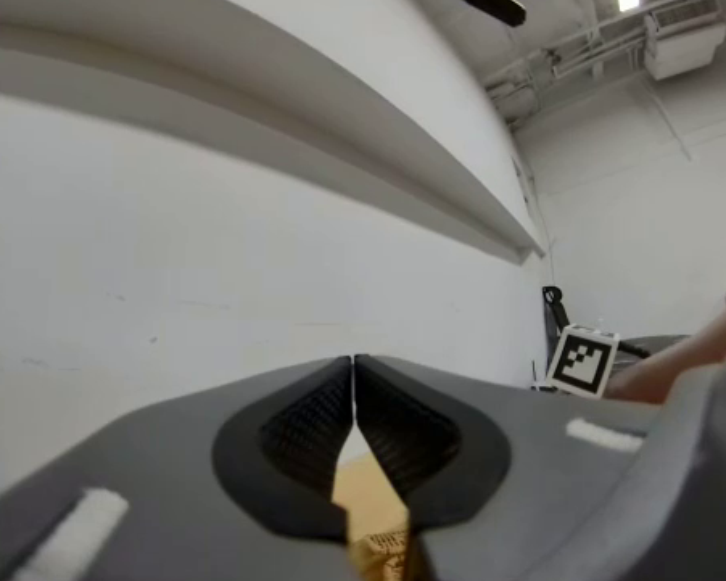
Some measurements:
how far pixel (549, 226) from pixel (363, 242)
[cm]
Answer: 269.6 centimeters
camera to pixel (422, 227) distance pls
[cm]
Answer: 76.0 centimeters
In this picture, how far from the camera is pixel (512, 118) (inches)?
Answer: 86.1 inches
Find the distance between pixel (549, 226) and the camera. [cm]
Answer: 223.6 centimeters
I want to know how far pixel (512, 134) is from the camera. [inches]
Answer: 93.3 inches
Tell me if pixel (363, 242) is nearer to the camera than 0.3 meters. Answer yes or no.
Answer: no
